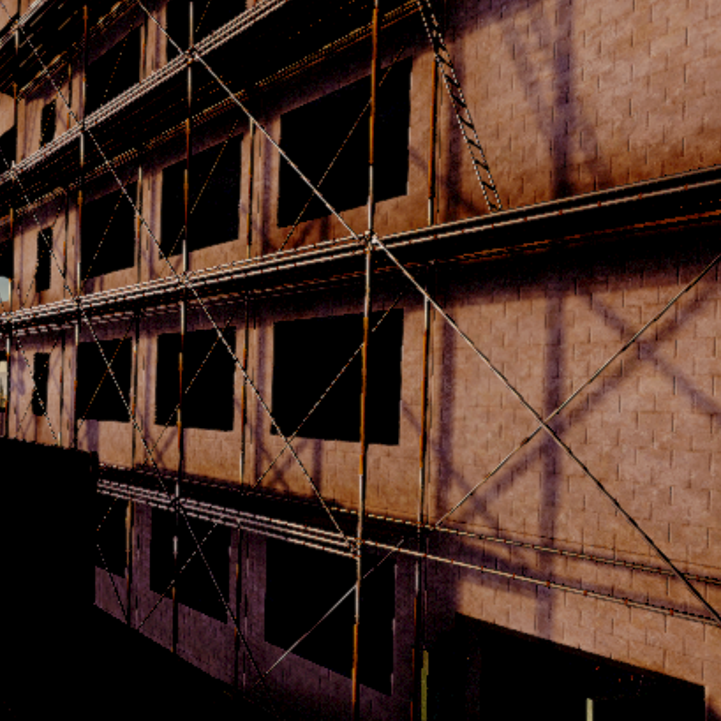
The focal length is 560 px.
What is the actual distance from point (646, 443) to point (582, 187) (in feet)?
10.8

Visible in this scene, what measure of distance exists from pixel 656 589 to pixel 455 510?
260 cm

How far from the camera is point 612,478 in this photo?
7254 millimetres

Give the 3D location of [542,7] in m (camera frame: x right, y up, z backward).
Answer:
(2.35, 4.67, -8.39)

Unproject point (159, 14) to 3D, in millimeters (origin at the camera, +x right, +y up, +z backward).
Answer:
(-5016, 8402, -14104)

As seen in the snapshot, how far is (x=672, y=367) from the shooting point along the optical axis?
23.1ft

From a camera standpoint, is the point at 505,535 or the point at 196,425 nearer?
the point at 505,535

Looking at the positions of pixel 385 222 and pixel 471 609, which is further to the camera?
pixel 385 222

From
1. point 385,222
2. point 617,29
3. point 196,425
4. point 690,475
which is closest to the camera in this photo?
point 690,475

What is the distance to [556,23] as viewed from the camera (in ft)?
27.1

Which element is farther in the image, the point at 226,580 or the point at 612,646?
the point at 226,580

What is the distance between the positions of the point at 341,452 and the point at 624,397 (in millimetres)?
4424

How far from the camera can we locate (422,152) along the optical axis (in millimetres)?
9290

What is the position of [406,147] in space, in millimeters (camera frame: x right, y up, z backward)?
(959, 4878, -13861)

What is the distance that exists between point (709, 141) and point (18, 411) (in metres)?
19.4

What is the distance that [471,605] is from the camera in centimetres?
810

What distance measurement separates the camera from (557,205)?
6.37m

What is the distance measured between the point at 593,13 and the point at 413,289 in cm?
406

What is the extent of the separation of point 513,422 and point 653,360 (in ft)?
5.90

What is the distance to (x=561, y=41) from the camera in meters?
8.18

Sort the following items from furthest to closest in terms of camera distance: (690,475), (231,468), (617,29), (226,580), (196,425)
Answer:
1. (196,425)
2. (226,580)
3. (231,468)
4. (617,29)
5. (690,475)

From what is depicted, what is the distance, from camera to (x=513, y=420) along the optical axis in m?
8.03

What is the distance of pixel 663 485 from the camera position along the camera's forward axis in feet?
22.8
